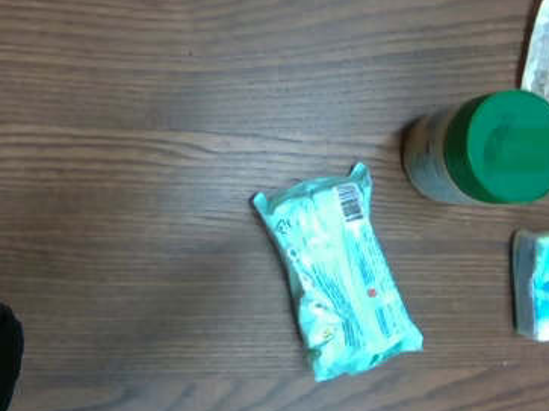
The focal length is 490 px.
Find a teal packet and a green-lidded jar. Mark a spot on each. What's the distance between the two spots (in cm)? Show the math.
Teal packet: pixel (357, 327), depth ≈ 30.9 cm
Green-lidded jar: pixel (484, 150), depth ≈ 27.4 cm
Offset across the image ≈ 12.9 cm
Depth offset = 30.9 - 27.4 = 3.5 cm
Distance = √(offset across the image² + depth offset²) = √(12.9² + 3.5²) = 13.4 cm
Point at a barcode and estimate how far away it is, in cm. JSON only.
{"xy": [347, 194], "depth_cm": 32.1}
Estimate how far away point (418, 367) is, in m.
0.344
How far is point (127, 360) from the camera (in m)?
0.309
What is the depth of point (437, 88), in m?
0.363
